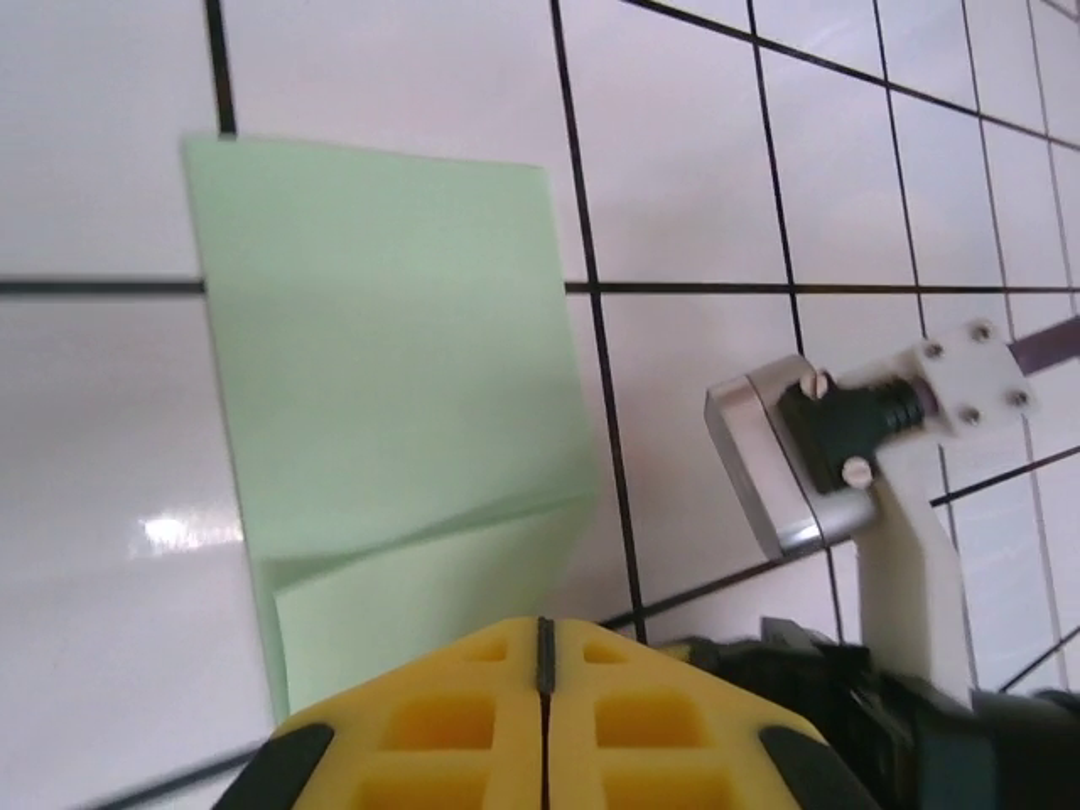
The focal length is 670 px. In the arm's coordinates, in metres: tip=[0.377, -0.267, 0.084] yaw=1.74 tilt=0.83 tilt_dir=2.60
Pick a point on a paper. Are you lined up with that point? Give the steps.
Paper: at (410, 442)
Where the gripper would land if lowered straight down: (356, 592)
Error right in the picture ≈ 0.012 m
Error up in the picture ≈ 0.035 m
Picture right, in the arm's axes = (cos(yaw), sin(yaw)) = (cos(1.74), sin(1.74)) = (-0.168, 0.986)
Picture up, in the arm's axes = (-sin(yaw), cos(yaw)) = (-0.986, -0.168)
Move = error right × picture right + error up × picture up = 0.012 × (-0.168, 0.986) + 0.035 × (-0.986, -0.168) = (-0.037, 0.006) m
Goal = tip + move = (0.377, -0.267) + (-0.037, 0.006) = (0.340, -0.261) m
Length of the move = √((-0.037)² + 0.006²) = 0.037 m
Lined up (within 0.02 m)? 0.037 ≥ 0.02, so no
